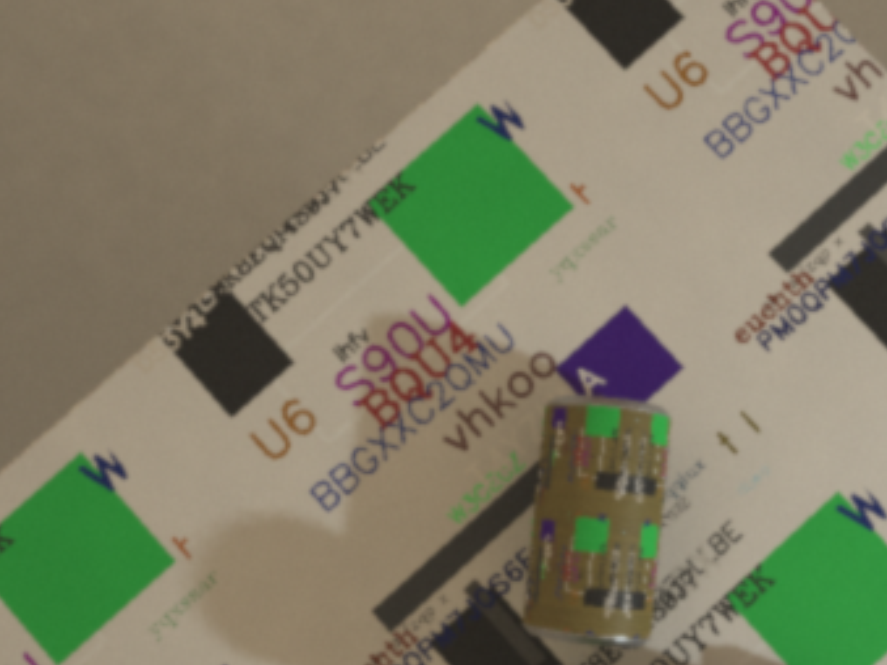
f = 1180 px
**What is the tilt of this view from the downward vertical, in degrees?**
10

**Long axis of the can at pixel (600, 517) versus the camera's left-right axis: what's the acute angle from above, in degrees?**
83

